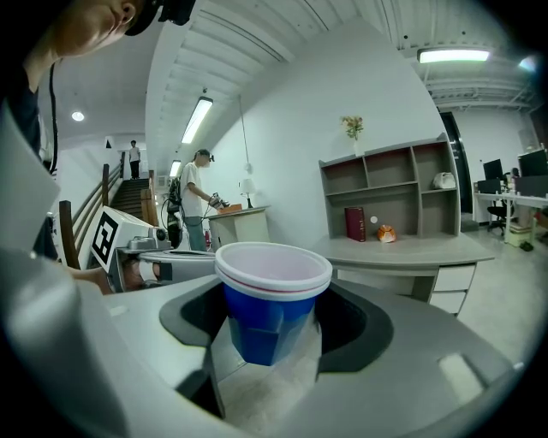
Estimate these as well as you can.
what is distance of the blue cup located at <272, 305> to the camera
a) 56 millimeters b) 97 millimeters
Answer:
a
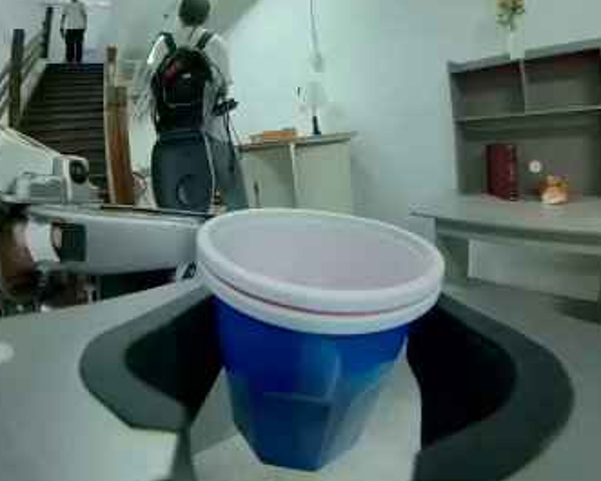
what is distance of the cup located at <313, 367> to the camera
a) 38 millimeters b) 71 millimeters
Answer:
b
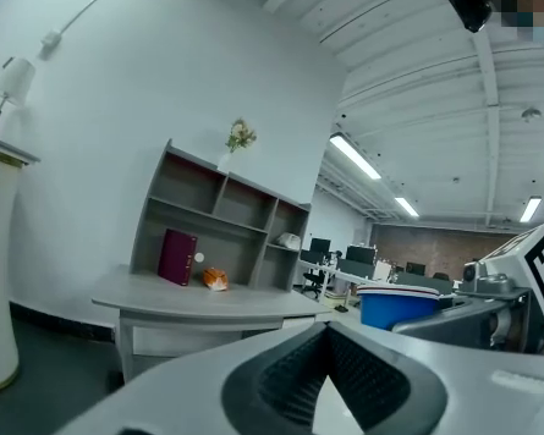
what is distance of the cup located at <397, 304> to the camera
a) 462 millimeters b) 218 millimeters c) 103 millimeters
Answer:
c
